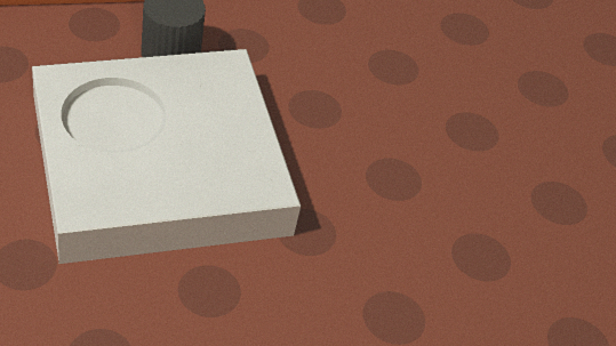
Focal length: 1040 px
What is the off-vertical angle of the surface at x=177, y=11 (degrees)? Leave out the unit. 90
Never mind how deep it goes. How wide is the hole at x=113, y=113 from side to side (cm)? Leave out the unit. 4
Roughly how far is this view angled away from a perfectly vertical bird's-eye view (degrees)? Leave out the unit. 43
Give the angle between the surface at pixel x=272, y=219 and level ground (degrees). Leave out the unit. 90
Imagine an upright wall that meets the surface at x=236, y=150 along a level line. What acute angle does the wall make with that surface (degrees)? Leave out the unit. 90
